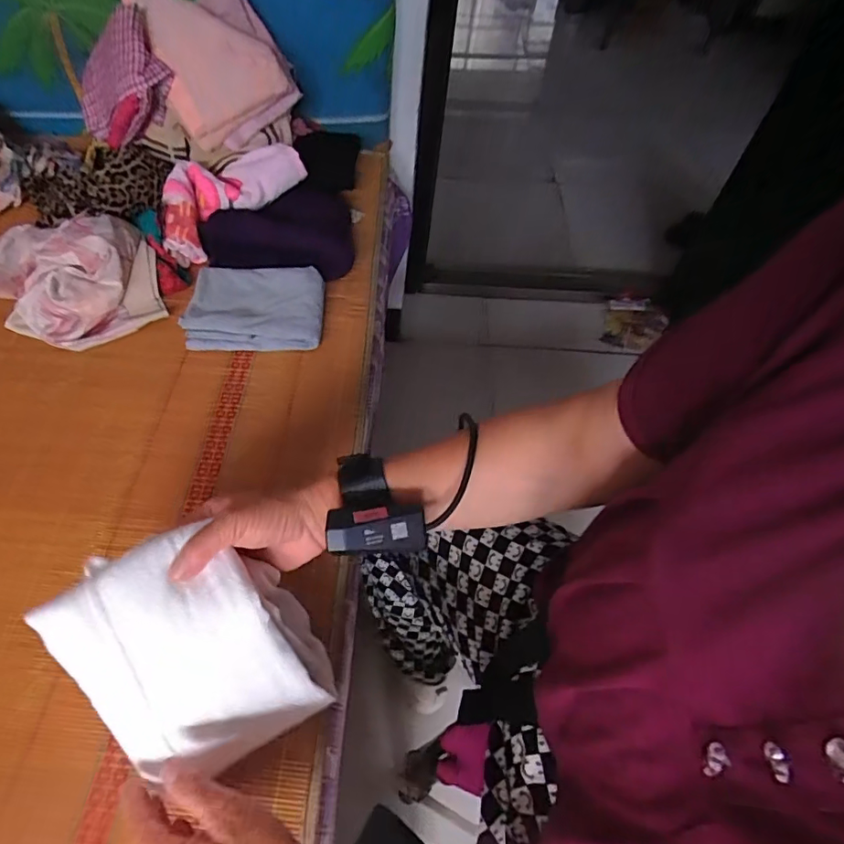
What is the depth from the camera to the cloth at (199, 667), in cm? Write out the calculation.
Edge pixels: (93, 558), (242, 759)
True span parallel to the image plane ~ 18.5 cm
Apparent span = sqrt((242 - 93)**2 + (759 - 558)**2) = 250 px
Focal length ~ 520 px
Distance from the camera = focal length * true span / apparent span = 520 * 18.5 / 250 = 38.5 cm
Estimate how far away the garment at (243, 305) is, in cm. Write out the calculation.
Edge pixels: (181, 315), (324, 315)
True span parallel to the image plane ~ 19.8 cm
Apparent span = 324 - 181 = 143 px
Distance from the camera = focal length * true span / apparent span = 520 * 19.8 / 143 = 72.0 cm
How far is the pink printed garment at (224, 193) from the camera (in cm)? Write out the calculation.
Edge pixels: (166, 250), (291, 145)
True span parallel to the image plane ~ 24.7 cm
Apparent span = sqrt((291 - 166)**2 + (250 - 145)**2) = 163 px
Distance from the camera = focal length * true span / apparent span = 520 * 24.7 / 163 = 78.8 cm
